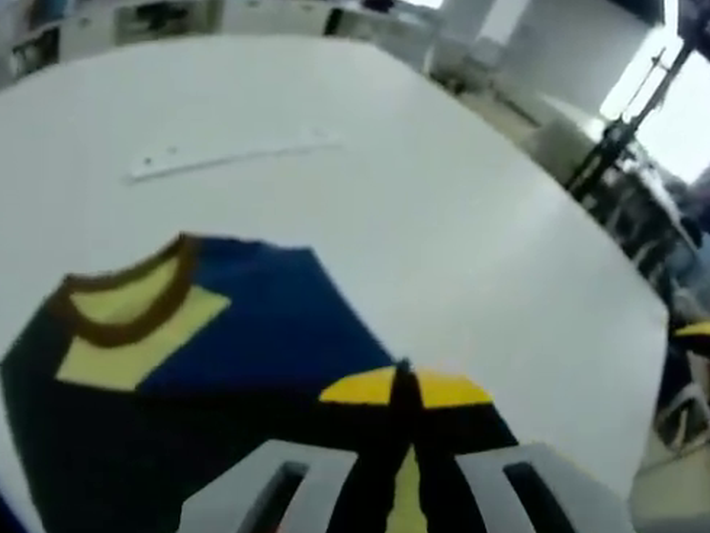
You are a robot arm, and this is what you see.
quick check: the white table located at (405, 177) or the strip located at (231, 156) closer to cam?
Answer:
The strip
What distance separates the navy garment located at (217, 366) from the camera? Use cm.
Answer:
18.3 cm
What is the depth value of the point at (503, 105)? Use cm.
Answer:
361.3 cm
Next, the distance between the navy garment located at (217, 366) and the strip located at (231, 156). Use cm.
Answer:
23.8 cm
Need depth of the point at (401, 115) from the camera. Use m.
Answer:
0.512 m
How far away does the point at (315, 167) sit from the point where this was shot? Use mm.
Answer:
346 mm
